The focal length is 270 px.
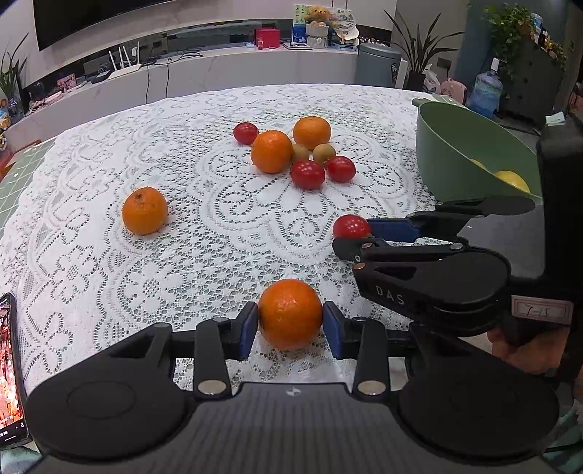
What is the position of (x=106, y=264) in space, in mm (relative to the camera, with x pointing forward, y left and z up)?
(206, 171, -19)

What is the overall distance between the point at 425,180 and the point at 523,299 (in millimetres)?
221

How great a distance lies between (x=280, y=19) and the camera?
1302 millimetres

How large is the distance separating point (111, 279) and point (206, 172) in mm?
157

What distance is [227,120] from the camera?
38.5cm

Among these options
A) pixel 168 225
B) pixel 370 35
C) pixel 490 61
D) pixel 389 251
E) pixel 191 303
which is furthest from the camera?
pixel 490 61

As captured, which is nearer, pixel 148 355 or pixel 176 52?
pixel 148 355

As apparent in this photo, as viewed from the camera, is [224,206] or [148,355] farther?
[224,206]

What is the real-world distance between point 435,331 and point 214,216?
213 millimetres

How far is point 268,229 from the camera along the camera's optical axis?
9.51 inches

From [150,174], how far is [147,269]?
0.145 meters

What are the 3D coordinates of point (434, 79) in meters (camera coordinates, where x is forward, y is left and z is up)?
(1.603, -1.093, 1.263)

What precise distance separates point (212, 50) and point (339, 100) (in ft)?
4.422

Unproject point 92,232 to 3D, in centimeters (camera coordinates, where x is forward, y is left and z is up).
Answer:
(22.8, 21.0, 1.2)

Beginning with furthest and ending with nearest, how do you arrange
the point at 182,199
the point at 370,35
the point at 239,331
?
1. the point at 370,35
2. the point at 182,199
3. the point at 239,331

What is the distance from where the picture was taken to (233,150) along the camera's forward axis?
1.064ft

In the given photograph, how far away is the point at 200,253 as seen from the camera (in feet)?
0.724

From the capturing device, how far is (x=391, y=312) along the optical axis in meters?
0.194

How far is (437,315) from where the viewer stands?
0.329 feet

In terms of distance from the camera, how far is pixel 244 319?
123mm

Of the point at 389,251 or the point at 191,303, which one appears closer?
the point at 389,251

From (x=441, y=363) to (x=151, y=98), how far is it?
167.8 centimetres

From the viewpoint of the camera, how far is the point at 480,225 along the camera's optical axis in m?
0.131
